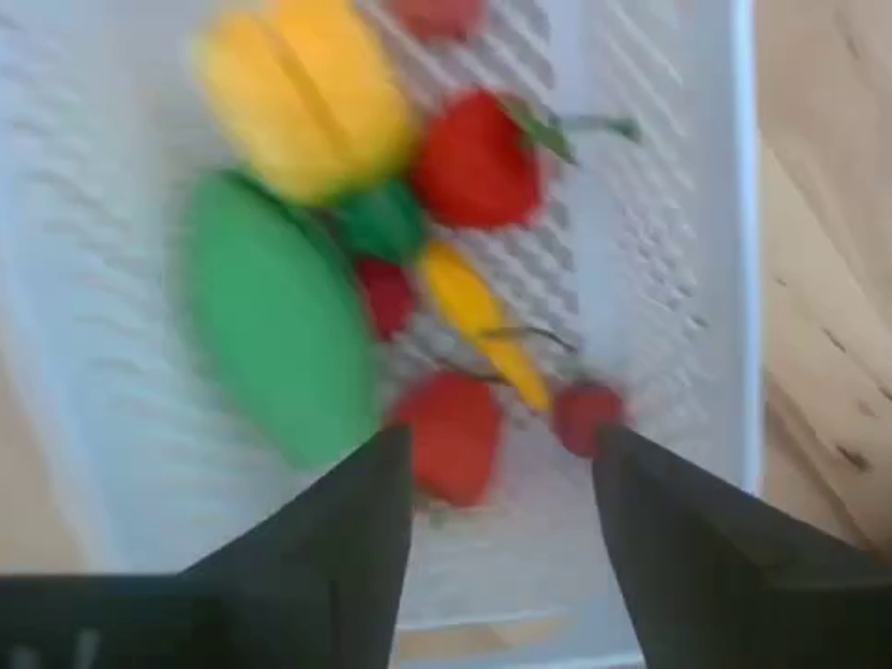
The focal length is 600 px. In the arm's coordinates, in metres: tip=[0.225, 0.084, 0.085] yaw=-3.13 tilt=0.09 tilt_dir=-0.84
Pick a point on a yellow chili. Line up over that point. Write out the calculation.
Yellow chili: at (478, 318)
Going straight down, the gripper lands at: (502, 311)
Gap right in the picture ≈ -0.008 m
Gap up in the picture ≈ -0.002 m
Picture right, in the arm's axes = (cos(yaw), sin(yaw)) = (cos(-3.13), sin(-3.13)) = (-1.000, -0.012)
Picture up, in the arm's axes = (-sin(yaw), cos(yaw)) = (0.012, -1.000)
Move = gap right × picture right + gap up × picture up = -0.008 × (-1.000, -0.012) + (-0.002) × (0.012, -1.000) = (0.008, 0.002) m
Goal = tip + move = (0.225, 0.084) + (0.008, 0.002) = (0.233, 0.086) m
Length of the move = √(0.008² + 0.002²) = 0.008 m
Lined up before moving (within 0.02 m)? 0.008 < 0.02, so yes
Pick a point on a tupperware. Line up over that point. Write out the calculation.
Tupperware: at (681, 222)
Going straight down, the gripper lands at: (502, 311)
Gap right in the picture ≈ 0.058 m
Gap up in the picture ≈ 0.029 m
Picture right, in the arm's axes = (cos(yaw), sin(yaw)) = (cos(-3.13), sin(-3.13)) = (-1.000, -0.012)
Picture up, in the arm's axes = (-sin(yaw), cos(yaw)) = (0.012, -1.000)
Move = gap right × picture right + gap up × picture up = 0.058 × (-1.000, -0.012) + 0.029 × (0.012, -1.000) = (-0.058, -0.030) m
Goal = tip + move = (0.225, 0.084) + (-0.058, -0.030) = (0.167, 0.054) m
Length of the move = √((-0.058)² + (-0.030)²) = 0.065 m
Lined up before moving (within 0.02 m)? 0.065 ≥ 0.02, so no
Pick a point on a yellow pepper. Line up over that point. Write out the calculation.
Yellow pepper: at (307, 93)
Going straight down, the gripper lands at: (502, 311)
Gap right in the picture ≈ -0.050 m
Gap up in the picture ≈ 0.065 m
Picture right, in the arm's axes = (cos(yaw), sin(yaw)) = (cos(-3.13), sin(-3.13)) = (-1.000, -0.012)
Picture up, in the arm's axes = (-sin(yaw), cos(yaw)) = (0.012, -1.000)
Move = gap right × picture right + gap up × picture up = -0.050 × (-1.000, -0.012) + 0.065 × (0.012, -1.000) = (0.051, -0.064) m
Goal = tip + move = (0.225, 0.084) + (0.051, -0.064) = (0.276, 0.020) m
Length of the move = √(0.051² + (-0.064)²) = 0.082 m
Lined up before moving (within 0.02 m)? 0.082 ≥ 0.02, so no
